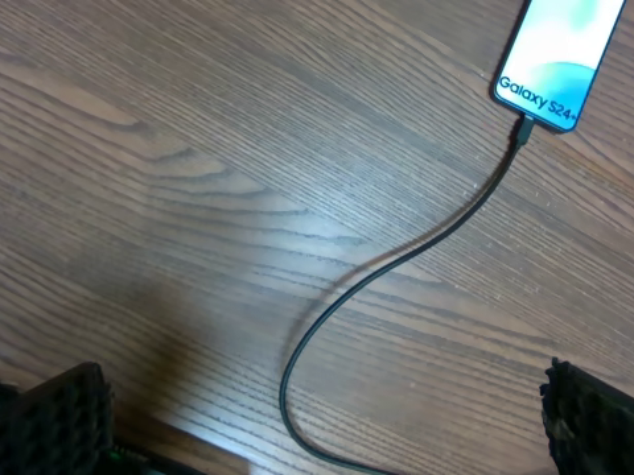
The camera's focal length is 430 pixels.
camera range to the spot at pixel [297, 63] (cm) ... 31.7
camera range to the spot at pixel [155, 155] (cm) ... 30.3
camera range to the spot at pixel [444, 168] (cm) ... 33.3
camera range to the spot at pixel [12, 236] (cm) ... 29.1
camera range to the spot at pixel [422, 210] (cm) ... 33.1
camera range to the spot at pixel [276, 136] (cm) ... 31.6
